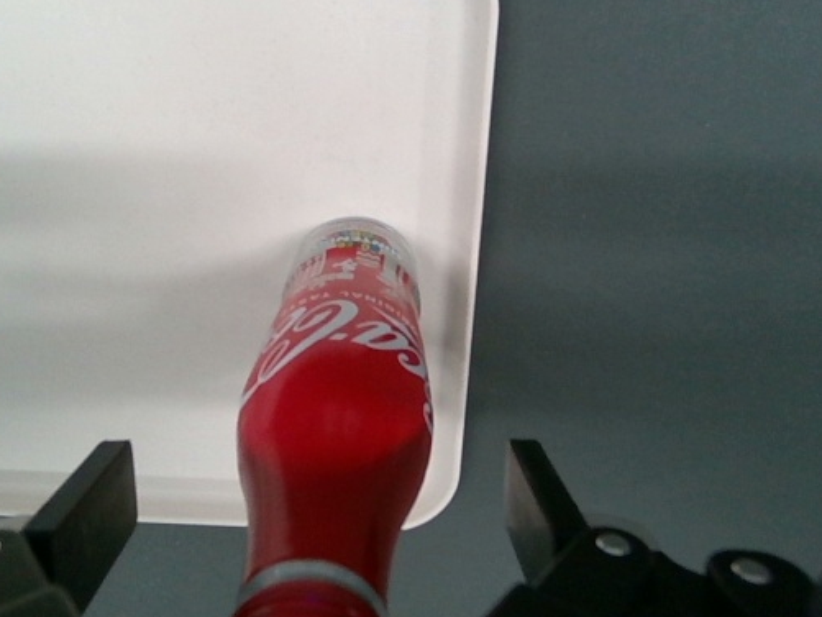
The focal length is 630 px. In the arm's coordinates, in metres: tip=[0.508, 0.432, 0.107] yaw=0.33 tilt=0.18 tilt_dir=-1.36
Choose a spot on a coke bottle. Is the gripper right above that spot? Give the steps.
Coke bottle: at (338, 383)
Where the gripper would land: (314, 452)
Error right in the picture ~ 0.007 m
Error up in the picture ~ 0.020 m
Picture right, in the arm's axes = (cos(yaw), sin(yaw)) = (cos(0.33), sin(0.33)) = (0.946, 0.324)
Picture up, in the arm's axes = (-sin(yaw), cos(yaw)) = (-0.324, 0.946)
Move = error right * picture right + error up * picture up = 0.007 * (0.946, 0.324) + 0.020 * (-0.324, 0.946) = (0.000, 0.021) m
Target = tip + move = (0.508, 0.432) + (0.000, 0.021) = (0.508, 0.453) m
Distance to move = sqrt(0.000**2 + 0.021**2) = 0.021 m
Lined up (within 0.02 m)? 0.021 >= 0.02, so no
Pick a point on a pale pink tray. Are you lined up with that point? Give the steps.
Pale pink tray: at (68, 169)
Where the gripper would land: (314, 452)
Error right in the picture ~ -0.110 m
Error up in the picture ~ 0.047 m
Picture right, in the arm's axes = (cos(yaw), sin(yaw)) = (cos(0.33), sin(0.33)) = (0.946, 0.324)
Picture up, in the arm's axes = (-sin(yaw), cos(yaw)) = (-0.324, 0.946)
Move = error right * picture right + error up * picture up = -0.110 * (0.946, 0.324) + 0.047 * (-0.324, 0.946) = (-0.119, 0.009) m
Target = tip + move = (0.508, 0.432) + (-0.119, 0.009) = (0.389, 0.441) m
Distance to move = sqrt((-0.119)**2 + 0.009**2) = 0.119 m
Lined up (within 0.02 m)? 0.119 >= 0.02, so no
